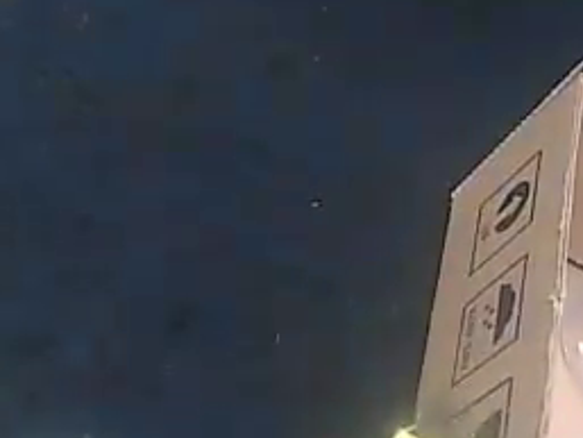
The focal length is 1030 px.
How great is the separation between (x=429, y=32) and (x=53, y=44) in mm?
118

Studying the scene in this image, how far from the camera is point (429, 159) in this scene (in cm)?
28.0

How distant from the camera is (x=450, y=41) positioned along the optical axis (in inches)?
12.27

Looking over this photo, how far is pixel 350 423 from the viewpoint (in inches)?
8.72

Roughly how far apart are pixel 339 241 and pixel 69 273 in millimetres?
70

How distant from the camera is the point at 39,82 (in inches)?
9.22

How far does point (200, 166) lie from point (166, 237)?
2.3 cm

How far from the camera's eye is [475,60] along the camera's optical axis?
1.024 ft

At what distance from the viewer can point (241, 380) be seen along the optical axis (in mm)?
215

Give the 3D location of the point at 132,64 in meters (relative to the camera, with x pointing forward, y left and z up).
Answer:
(0.250, 0.038, 0.037)

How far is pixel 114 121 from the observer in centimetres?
23.8

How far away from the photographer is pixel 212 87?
258 mm

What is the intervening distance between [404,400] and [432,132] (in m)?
0.084

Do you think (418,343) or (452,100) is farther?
(452,100)

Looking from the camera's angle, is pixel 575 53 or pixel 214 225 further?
pixel 575 53

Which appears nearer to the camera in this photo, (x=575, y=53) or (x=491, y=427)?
(x=491, y=427)

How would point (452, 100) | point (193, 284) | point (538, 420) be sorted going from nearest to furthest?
point (538, 420), point (193, 284), point (452, 100)

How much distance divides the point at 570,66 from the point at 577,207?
7.6 cm

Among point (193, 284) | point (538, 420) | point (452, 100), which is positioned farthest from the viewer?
point (452, 100)

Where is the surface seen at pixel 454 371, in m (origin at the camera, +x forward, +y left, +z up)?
(0.224, -0.035, -0.033)

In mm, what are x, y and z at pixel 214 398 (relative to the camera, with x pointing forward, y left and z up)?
(209, 16, -37)

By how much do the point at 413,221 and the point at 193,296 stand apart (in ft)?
0.227

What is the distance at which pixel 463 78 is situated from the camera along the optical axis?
305 mm
